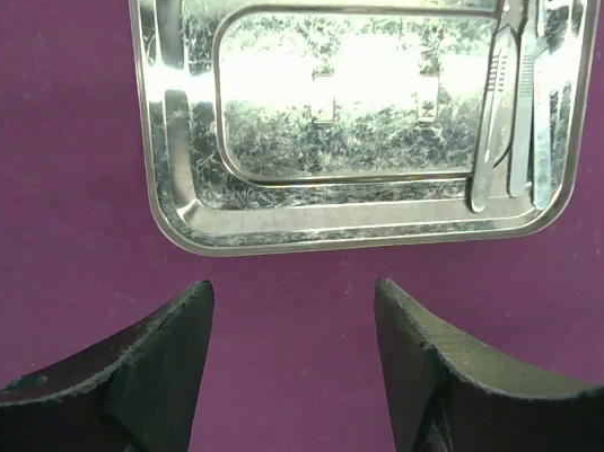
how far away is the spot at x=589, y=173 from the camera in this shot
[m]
0.267
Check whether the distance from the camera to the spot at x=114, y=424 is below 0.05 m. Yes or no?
no
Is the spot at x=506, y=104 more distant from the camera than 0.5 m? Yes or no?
no
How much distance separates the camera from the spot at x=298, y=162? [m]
0.242
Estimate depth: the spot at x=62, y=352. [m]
0.255
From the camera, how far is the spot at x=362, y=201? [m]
0.252
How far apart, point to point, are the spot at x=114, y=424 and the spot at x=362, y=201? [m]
0.195
